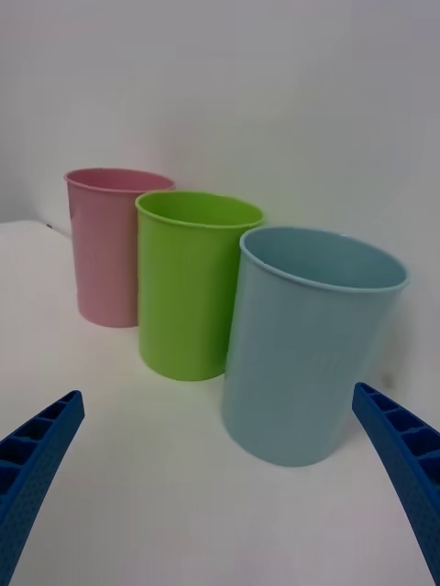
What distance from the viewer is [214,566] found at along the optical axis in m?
0.295

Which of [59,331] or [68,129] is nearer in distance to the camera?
[59,331]

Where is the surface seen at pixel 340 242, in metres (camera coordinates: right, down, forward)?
(0.143, -0.062, 0.414)

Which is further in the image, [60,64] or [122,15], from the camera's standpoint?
[60,64]

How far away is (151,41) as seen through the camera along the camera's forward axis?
551mm

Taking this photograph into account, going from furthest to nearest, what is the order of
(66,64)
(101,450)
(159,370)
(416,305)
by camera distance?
(66,64)
(159,370)
(416,305)
(101,450)

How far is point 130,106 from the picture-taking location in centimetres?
62.2

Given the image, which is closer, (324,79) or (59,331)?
(324,79)

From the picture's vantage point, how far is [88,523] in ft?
1.027

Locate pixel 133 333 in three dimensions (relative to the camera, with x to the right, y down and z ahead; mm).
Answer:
(-132, 60, 574)

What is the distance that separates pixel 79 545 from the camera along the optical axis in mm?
297

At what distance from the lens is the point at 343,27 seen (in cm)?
38.4

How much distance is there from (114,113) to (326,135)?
41.7cm

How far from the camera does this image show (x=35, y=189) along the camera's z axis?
0.938m

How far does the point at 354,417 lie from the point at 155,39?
2.033ft

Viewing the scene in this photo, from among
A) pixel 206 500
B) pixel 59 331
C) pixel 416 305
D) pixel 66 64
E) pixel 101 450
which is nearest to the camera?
pixel 206 500

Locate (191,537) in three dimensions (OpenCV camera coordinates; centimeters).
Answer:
(-2.2, 21.3, 31.2)

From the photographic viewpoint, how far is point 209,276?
0.416 metres

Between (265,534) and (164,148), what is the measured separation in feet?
1.823

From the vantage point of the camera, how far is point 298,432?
1.197 ft

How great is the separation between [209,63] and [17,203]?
771mm

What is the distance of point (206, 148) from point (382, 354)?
1.267 ft

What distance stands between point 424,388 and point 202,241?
0.326 m
